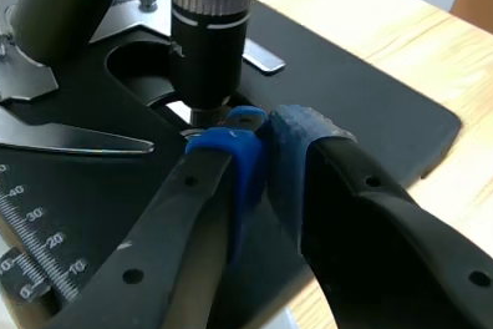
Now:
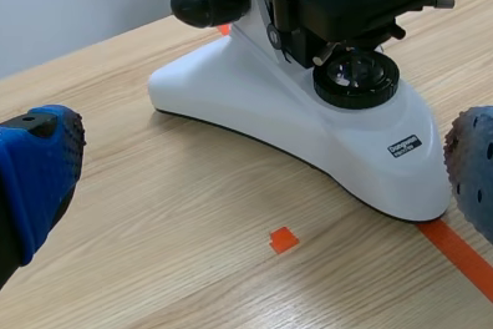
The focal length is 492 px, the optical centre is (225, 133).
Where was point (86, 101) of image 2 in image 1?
out of view
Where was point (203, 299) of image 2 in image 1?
out of view
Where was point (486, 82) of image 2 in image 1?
hidden
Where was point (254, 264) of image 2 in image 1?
out of view
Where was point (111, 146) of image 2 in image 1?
out of view
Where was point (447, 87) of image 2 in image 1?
hidden
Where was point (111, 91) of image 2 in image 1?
out of view
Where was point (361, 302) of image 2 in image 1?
out of view
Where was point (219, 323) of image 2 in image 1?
out of view
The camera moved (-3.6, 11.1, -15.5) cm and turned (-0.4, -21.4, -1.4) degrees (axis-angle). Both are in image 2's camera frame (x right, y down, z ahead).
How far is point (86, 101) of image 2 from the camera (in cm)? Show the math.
Match in image 1: out of view, so can't triangulate
Depth ≈ 55.1 cm
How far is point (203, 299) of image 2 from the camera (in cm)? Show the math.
Match in image 1: out of view, so can't triangulate
Depth ≈ 35.3 cm
